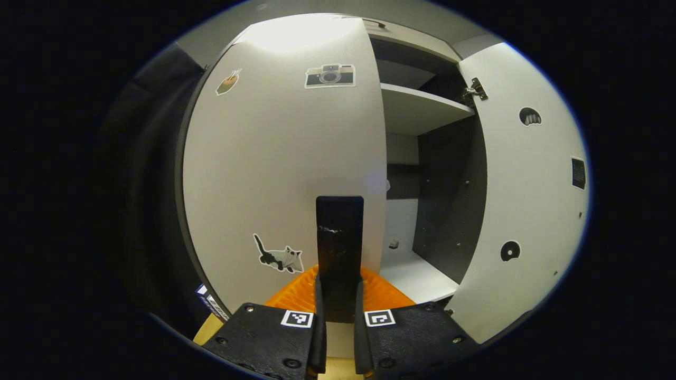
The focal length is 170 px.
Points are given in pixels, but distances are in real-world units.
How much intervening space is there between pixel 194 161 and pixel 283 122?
10.8 cm

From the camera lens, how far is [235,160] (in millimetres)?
133

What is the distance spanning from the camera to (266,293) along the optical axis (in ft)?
0.496

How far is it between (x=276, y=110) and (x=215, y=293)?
0.885ft

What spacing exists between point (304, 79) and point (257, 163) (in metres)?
0.106

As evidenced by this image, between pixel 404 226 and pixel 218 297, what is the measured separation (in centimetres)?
49.2

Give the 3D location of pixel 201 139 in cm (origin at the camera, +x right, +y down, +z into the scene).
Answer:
(-14.3, -6.4, 12.6)

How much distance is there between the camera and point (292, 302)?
0.259 feet

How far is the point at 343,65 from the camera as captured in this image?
0.132m

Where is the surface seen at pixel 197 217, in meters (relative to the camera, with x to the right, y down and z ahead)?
(-0.151, 0.031, 0.133)

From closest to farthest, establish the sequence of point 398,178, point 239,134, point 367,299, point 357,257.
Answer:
point 367,299, point 357,257, point 239,134, point 398,178

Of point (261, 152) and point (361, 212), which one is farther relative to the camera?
point (261, 152)

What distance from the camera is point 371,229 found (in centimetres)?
14.6

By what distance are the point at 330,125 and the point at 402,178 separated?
370 mm

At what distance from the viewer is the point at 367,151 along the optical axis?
0.143 metres

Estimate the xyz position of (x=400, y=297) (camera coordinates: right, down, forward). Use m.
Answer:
(0.039, 0.074, 0.080)

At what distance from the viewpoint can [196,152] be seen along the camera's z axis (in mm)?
126

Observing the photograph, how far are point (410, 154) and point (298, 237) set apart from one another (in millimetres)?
426

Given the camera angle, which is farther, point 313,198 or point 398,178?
point 398,178

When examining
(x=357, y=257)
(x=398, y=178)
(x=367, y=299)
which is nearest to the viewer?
(x=367, y=299)

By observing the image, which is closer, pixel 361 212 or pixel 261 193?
pixel 361 212

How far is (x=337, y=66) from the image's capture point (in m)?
0.132

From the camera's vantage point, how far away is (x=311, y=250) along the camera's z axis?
0.149 m
